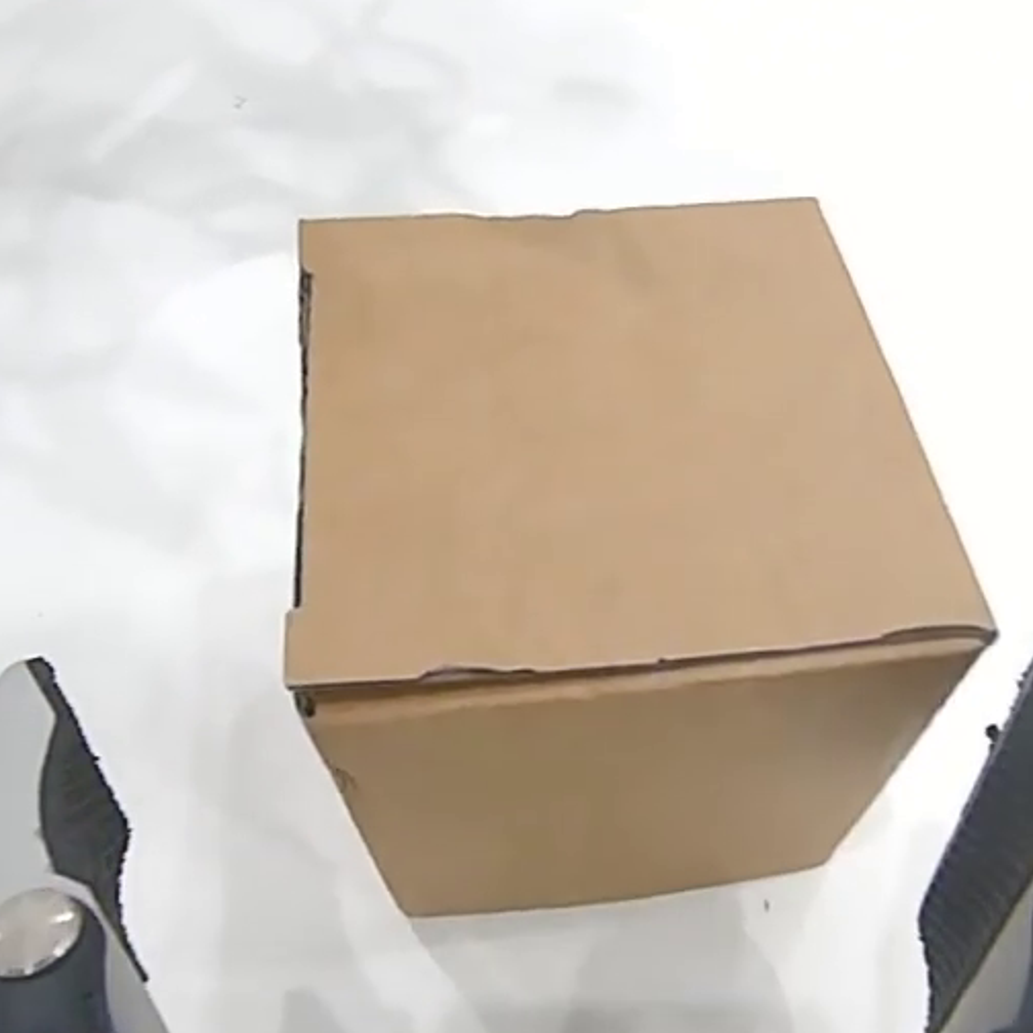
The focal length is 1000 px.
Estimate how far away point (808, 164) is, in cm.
29.9
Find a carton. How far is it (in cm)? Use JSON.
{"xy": [599, 443], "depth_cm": 12.7}
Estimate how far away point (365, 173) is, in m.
0.294
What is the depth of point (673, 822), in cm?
15.2
